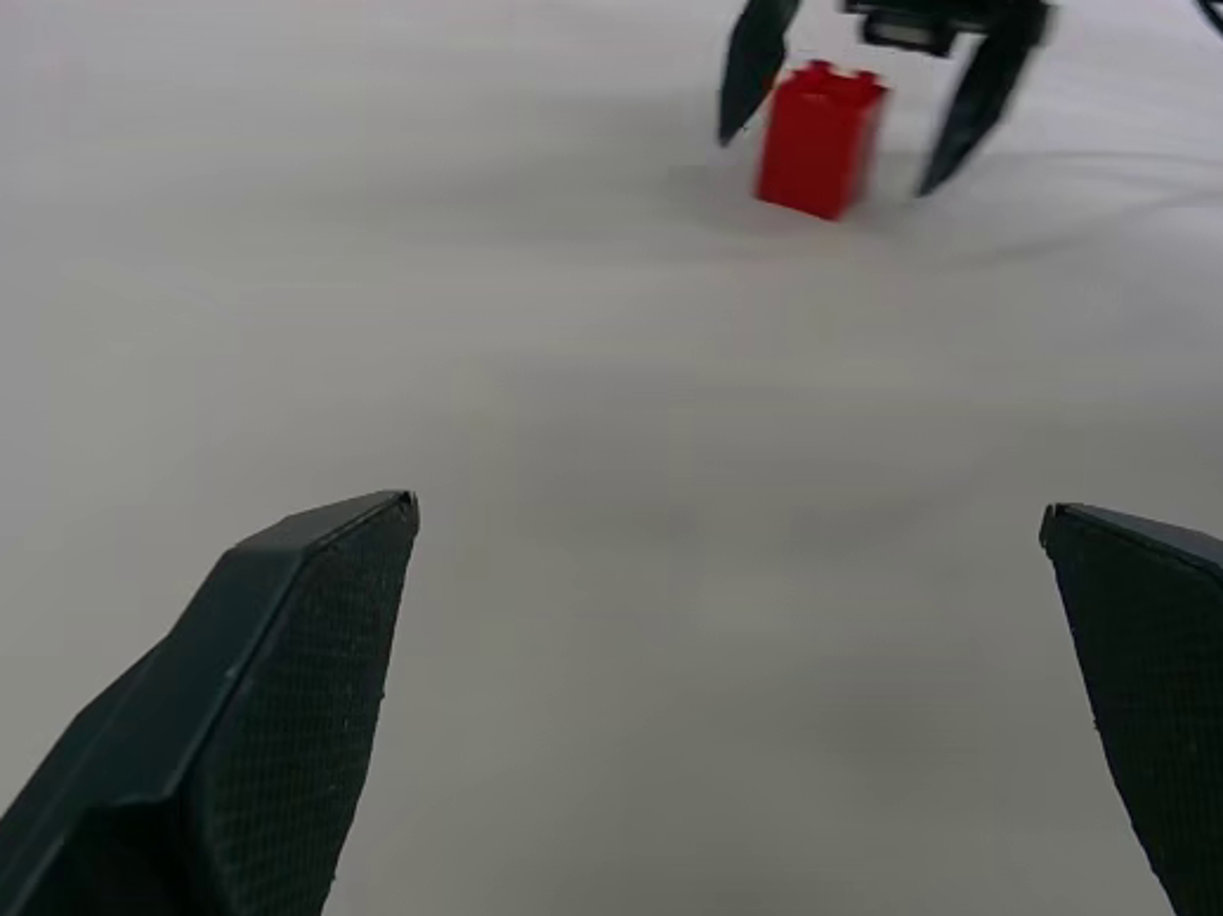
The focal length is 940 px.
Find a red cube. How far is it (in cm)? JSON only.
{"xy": [822, 135], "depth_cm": 30.2}
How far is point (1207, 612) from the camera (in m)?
0.07
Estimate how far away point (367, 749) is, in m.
0.09
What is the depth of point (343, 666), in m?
0.08
